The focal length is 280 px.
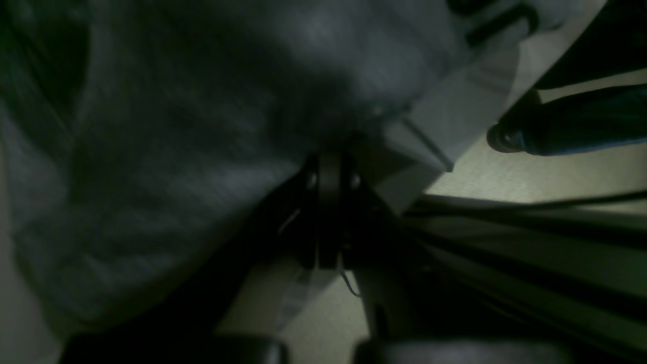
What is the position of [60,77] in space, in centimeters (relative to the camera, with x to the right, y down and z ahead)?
(-11.0, -4.4, 11.1)

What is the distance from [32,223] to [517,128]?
47.73 inches

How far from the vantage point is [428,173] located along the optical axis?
152 millimetres

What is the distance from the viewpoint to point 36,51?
0.360 feet

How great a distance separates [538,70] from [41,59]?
254mm

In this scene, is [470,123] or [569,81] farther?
[569,81]

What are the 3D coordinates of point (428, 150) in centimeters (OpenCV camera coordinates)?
(5.5, -1.9, 15.1)

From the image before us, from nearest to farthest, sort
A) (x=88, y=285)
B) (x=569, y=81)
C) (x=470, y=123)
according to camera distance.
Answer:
(x=88, y=285), (x=470, y=123), (x=569, y=81)

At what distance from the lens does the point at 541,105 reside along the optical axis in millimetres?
957

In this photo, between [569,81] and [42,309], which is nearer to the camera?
[42,309]

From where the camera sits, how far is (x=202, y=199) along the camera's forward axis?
0.11 metres

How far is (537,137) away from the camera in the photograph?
0.94 meters

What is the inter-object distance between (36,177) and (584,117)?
117.3cm

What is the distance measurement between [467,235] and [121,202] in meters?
0.18

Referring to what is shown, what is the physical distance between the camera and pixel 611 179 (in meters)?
1.24

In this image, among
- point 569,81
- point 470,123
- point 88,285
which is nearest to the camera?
point 88,285

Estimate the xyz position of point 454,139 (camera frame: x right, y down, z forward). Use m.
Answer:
(0.071, -0.026, 0.155)

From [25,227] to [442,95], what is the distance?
20.6 cm

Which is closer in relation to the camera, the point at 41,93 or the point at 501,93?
the point at 41,93

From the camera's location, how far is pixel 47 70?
0.362 feet

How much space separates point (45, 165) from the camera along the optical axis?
11.3cm

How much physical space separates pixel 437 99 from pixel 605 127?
989mm

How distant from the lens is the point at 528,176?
1.13m
